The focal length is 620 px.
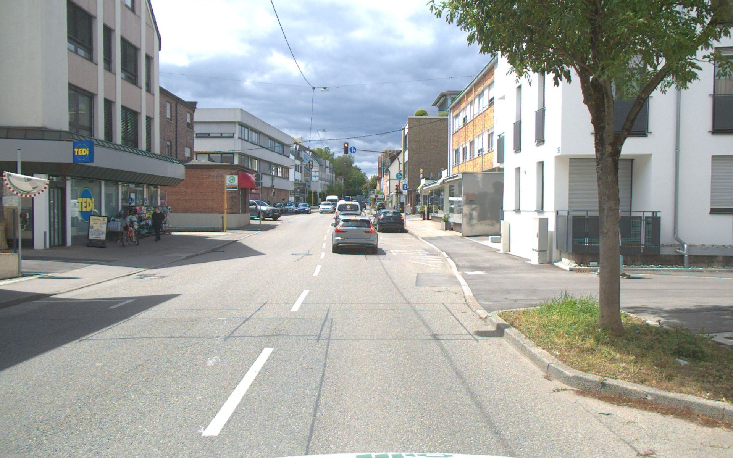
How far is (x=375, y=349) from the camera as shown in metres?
7.42

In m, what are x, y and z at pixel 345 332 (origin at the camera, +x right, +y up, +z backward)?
(-0.37, -1.40, -8.45)

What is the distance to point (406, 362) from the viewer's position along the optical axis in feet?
22.3

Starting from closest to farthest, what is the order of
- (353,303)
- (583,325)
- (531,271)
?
(583,325), (353,303), (531,271)

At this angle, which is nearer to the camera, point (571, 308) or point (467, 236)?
point (571, 308)

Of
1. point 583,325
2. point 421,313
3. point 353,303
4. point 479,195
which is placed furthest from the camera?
point 479,195

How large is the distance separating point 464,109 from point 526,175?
95.0 ft

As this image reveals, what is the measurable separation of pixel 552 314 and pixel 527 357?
202cm

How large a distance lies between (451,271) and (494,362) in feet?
37.4

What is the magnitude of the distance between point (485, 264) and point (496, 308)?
9.06 metres

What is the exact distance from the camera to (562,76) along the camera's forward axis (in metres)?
7.27

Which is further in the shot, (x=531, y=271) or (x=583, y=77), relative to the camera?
(x=531, y=271)

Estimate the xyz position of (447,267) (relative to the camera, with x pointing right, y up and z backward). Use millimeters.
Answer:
(2360, -1279, -19491)

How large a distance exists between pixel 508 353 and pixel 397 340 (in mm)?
1479

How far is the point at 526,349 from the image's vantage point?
716 centimetres

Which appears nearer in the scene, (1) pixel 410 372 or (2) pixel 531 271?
(1) pixel 410 372

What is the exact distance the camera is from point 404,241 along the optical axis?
108ft

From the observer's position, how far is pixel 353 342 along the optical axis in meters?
7.82

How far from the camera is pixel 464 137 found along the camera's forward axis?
4947 centimetres

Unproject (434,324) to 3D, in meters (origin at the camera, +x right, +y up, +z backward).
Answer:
(0.92, -1.40, -9.12)

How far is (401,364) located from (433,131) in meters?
66.4

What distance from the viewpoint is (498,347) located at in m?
7.55

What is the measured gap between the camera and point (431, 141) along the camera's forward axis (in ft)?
236
